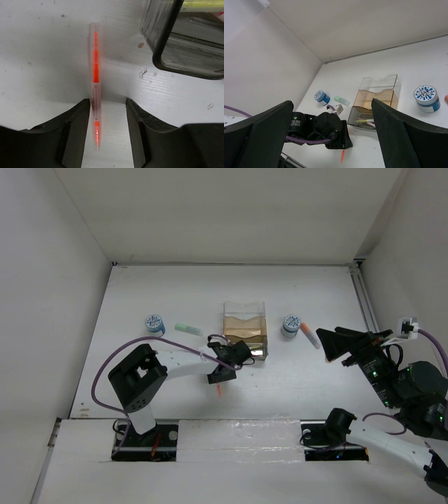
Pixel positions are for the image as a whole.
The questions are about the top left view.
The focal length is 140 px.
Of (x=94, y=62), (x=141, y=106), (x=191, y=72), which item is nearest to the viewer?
(x=191, y=72)

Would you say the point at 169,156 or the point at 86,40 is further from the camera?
the point at 86,40

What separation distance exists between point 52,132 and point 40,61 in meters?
0.094

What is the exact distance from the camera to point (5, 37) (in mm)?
120

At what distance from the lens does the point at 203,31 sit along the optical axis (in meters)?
0.115

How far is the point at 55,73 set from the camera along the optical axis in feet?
0.445

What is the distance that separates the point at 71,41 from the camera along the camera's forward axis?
122 mm

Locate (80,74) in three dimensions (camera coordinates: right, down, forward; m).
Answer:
(-0.032, -0.011, 0.137)

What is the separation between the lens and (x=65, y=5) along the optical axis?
0.109m

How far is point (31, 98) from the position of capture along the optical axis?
0.492 feet

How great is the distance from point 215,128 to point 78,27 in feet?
0.381

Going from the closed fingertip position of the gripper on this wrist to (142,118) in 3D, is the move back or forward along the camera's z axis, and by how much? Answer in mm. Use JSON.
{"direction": "back", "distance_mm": 60}

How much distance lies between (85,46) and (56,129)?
0.265ft

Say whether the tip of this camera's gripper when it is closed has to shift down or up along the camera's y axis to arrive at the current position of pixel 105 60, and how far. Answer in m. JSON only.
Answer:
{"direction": "up", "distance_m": 0.040}

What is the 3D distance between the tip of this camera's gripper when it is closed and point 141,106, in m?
0.038

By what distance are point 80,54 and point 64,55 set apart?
1.6cm

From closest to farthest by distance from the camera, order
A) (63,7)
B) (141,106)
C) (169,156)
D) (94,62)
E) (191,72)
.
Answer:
(169,156)
(191,72)
(63,7)
(94,62)
(141,106)

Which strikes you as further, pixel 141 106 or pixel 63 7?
pixel 141 106

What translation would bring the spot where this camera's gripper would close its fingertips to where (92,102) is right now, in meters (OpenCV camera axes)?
(-0.017, 0.001, 0.000)

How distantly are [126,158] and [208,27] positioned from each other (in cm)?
18.5

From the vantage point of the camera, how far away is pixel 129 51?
0.126 meters

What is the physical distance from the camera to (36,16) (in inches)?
4.44

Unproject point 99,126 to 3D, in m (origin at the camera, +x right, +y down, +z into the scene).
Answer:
(-0.017, 0.049, 0.167)

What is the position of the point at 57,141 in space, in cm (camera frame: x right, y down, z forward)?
(-2.6, 2.6, 6.4)

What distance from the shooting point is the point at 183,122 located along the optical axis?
165 mm

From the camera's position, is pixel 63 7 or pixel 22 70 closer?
pixel 63 7

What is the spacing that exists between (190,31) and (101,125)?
0.442 feet
